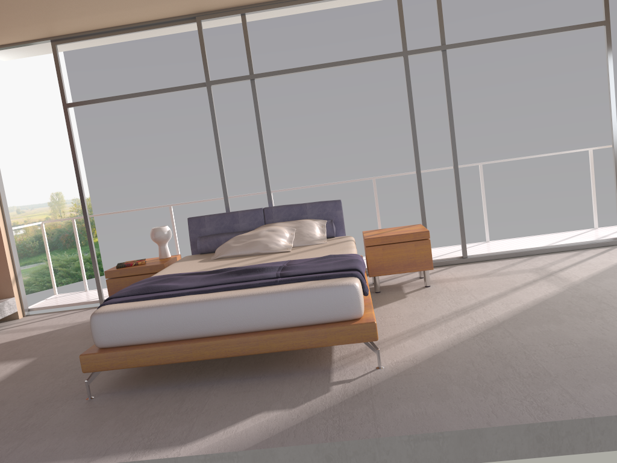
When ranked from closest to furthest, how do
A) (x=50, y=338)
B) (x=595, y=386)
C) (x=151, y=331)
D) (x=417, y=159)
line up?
(x=595, y=386) < (x=151, y=331) < (x=50, y=338) < (x=417, y=159)

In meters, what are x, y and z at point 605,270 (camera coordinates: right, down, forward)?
(2.76, 0.37, 4.97)

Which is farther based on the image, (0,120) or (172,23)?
(0,120)

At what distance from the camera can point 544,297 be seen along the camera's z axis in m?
4.41

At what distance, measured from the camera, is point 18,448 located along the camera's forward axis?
2.98 m

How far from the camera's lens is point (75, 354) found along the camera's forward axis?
4617 millimetres

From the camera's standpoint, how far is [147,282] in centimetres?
419

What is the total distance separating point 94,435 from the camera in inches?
118

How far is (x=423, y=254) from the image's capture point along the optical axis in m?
5.17

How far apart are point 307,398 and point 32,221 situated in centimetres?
2259

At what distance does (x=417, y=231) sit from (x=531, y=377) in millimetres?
2336

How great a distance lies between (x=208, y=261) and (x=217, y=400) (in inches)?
77.9

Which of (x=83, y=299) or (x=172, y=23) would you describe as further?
(x=83, y=299)

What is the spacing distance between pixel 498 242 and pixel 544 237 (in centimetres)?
55

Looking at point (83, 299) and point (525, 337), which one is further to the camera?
point (83, 299)

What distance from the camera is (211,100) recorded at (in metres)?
6.02

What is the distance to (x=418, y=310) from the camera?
452 cm

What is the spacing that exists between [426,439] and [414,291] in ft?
8.84

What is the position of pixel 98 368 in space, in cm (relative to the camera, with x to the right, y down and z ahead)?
(-138, 90, 352)

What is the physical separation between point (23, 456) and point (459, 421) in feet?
7.56

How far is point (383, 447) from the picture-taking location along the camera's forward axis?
101 inches

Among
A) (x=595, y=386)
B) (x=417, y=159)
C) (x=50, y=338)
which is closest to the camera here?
(x=595, y=386)

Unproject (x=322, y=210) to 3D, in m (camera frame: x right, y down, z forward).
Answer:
(0.15, -0.23, 5.67)
